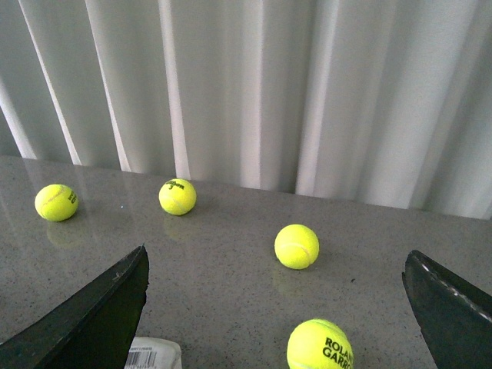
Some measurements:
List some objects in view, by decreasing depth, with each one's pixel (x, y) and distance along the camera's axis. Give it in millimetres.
1. yellow tennis ball: [177, 196], 555 mm
2. yellow tennis ball: [56, 202], 533 mm
3. yellow tennis ball: [296, 246], 445 mm
4. yellow tennis ball: [316, 344], 300 mm

